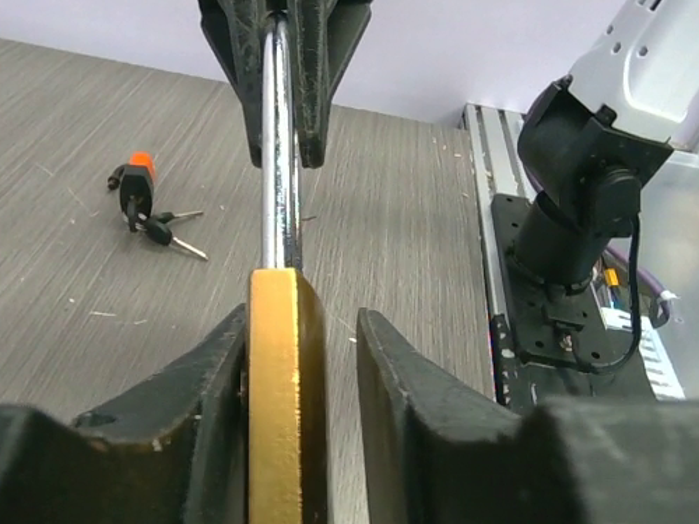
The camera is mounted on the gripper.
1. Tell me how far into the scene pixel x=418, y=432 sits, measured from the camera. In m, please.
0.069
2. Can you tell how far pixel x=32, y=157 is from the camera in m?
0.470
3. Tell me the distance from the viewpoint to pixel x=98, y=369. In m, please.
0.324
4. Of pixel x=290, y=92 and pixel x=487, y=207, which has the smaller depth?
pixel x=290, y=92
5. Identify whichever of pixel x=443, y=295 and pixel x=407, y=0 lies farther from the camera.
pixel x=407, y=0
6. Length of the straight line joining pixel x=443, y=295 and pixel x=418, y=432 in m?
0.365
